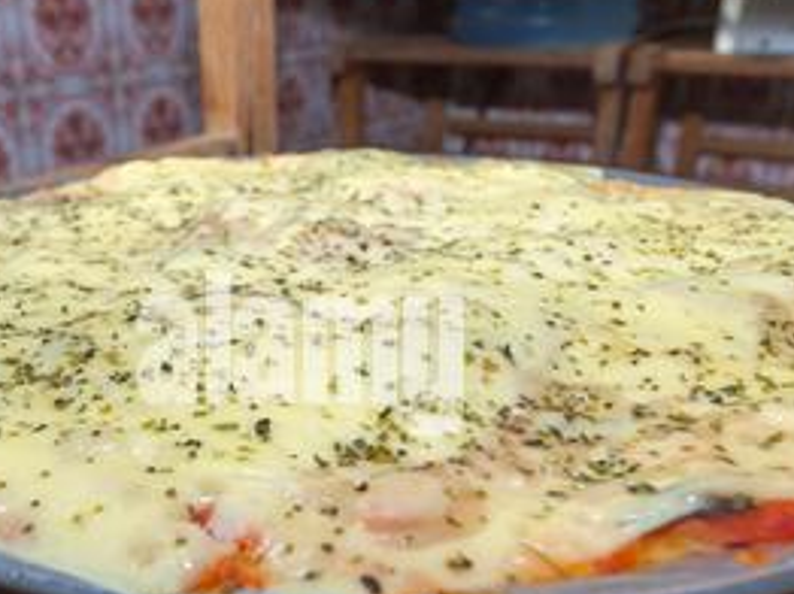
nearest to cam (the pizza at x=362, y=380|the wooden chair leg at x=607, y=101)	The pizza
